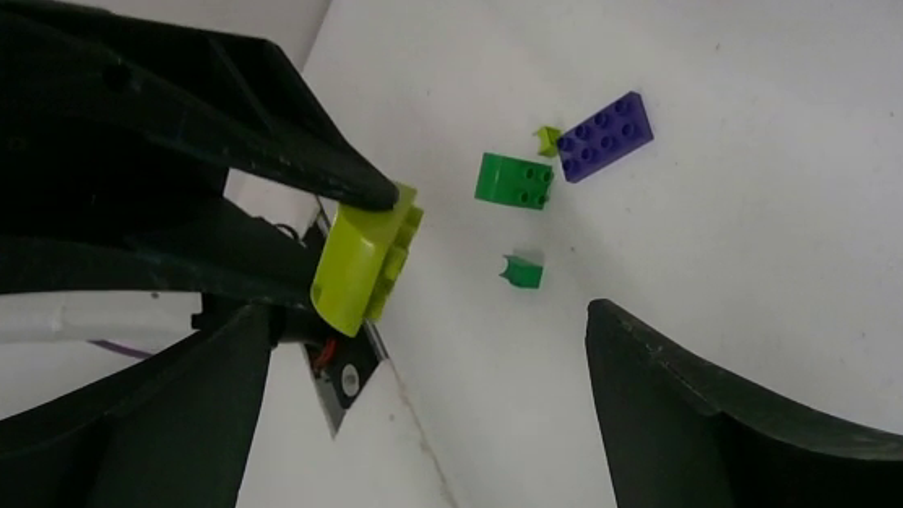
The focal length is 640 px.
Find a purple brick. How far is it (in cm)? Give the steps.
Position in the image: (603, 138)
Edges: (562, 162), (646, 112)
Span in pixels = sqrt((646 - 562)^2 + (162 - 112)^2) = 98 px
Actual span: about 6.2 cm
Distance from the camera = focal length * actual span / span in pixels = 640 * 6.2 / 98 = 40.5 cm
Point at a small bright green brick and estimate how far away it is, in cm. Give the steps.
Position in the image: (509, 182)
Edges: (480, 175), (548, 189)
Span in pixels = sqrt((548 - 480)^2 + (189 - 175)^2) = 69 px
Actual span: about 4.9 cm
Distance from the camera = focal length * actual span / span in pixels = 640 * 4.9 / 69 = 45.4 cm
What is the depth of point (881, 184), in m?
0.28
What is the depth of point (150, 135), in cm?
17.2
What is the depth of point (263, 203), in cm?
82.5
